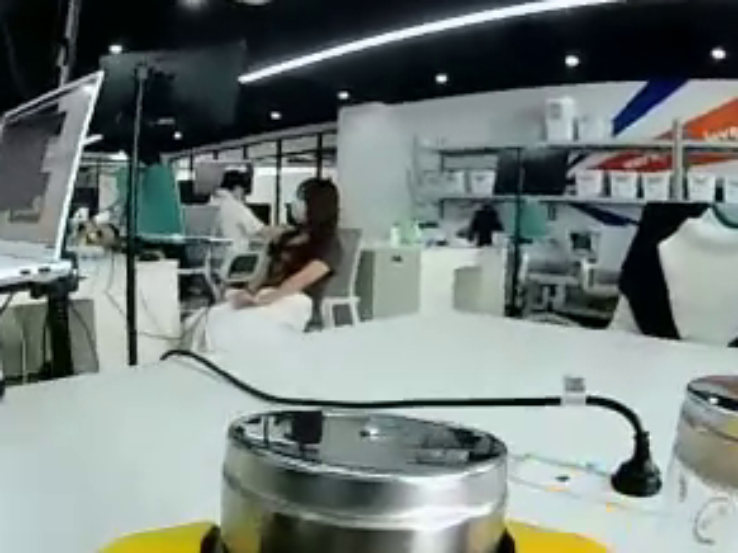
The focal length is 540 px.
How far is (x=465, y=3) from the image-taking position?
4.068m

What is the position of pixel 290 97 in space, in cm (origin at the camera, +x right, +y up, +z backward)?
(-86.6, 199.3, -569.3)

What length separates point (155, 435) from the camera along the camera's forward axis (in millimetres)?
397

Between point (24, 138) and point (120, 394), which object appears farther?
point (24, 138)

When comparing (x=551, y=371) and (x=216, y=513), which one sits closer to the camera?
(x=216, y=513)

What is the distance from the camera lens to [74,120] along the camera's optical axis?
1.884ft

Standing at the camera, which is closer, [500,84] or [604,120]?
[604,120]

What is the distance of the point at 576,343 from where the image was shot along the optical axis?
2.565ft

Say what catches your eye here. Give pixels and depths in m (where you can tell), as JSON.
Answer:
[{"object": "black cable", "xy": [414, 402]}, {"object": "monitor", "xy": [31, 178], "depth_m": 0.614}]

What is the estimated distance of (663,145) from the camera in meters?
4.217

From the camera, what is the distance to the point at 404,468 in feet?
0.262

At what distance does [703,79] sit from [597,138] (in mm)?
1269

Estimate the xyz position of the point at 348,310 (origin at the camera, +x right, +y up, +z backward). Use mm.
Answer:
(-90, -152, -2382)

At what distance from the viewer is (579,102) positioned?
498.0cm

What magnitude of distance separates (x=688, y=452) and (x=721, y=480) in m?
0.016

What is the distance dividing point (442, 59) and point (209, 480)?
5509mm

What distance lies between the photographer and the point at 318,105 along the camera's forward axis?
5726 mm

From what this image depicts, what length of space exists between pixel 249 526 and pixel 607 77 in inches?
223.18
